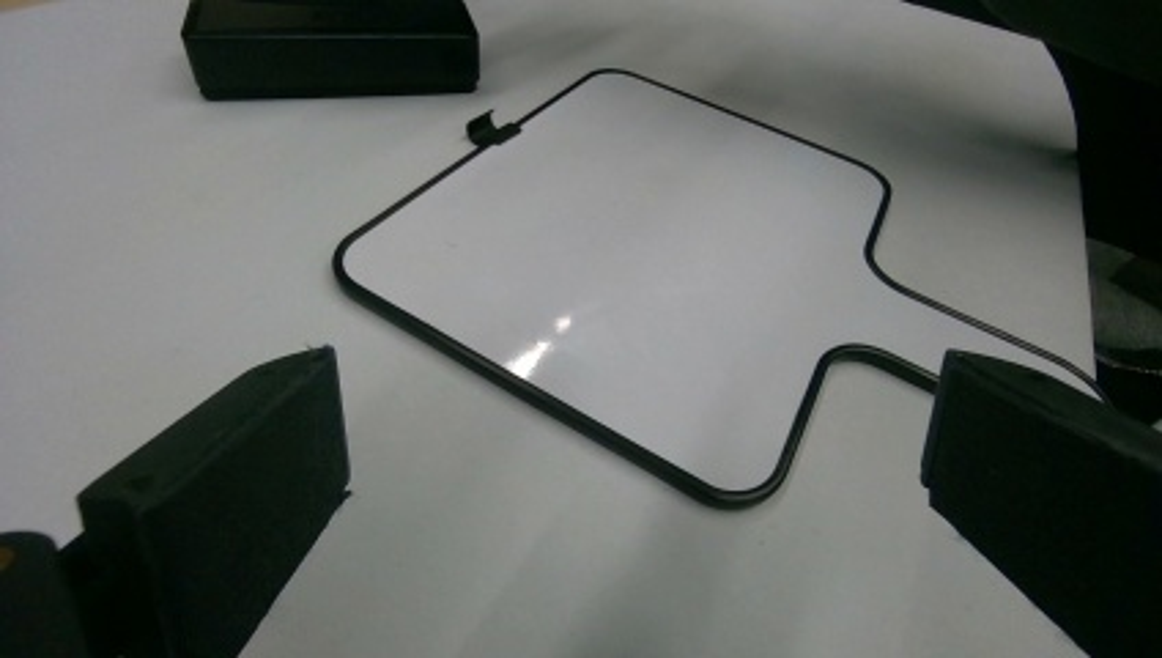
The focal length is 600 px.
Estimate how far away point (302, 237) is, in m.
0.212
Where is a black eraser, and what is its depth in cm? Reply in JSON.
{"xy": [272, 47], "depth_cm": 25.4}
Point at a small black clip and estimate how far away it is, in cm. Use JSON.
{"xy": [486, 135], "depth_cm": 26.3}
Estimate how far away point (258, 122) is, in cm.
25.6
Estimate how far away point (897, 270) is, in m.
0.238
